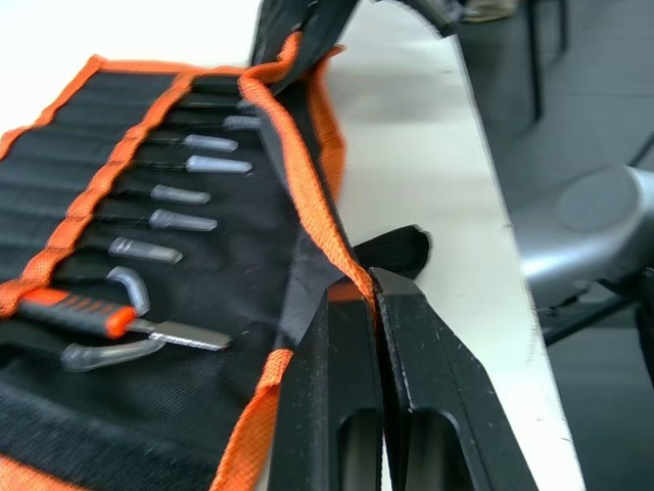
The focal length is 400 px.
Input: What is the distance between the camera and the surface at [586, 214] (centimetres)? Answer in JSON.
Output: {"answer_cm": 31.8}
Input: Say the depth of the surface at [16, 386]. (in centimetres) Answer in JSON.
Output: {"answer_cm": 12.3}
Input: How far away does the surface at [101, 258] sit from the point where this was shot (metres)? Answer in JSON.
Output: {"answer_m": 0.154}
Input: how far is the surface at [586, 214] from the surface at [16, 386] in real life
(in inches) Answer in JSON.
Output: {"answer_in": 14.4}
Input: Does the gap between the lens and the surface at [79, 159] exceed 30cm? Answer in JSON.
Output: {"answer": false}
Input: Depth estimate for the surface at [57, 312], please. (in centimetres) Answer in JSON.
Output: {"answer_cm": 13.5}
